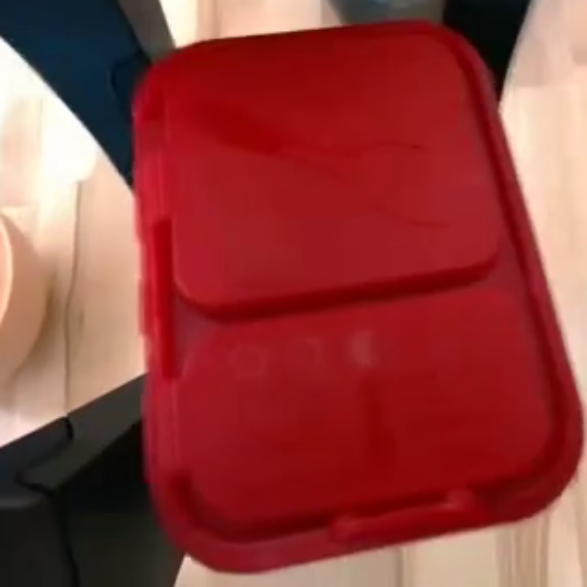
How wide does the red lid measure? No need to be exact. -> 4 centimeters
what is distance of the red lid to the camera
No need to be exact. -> 6 centimeters
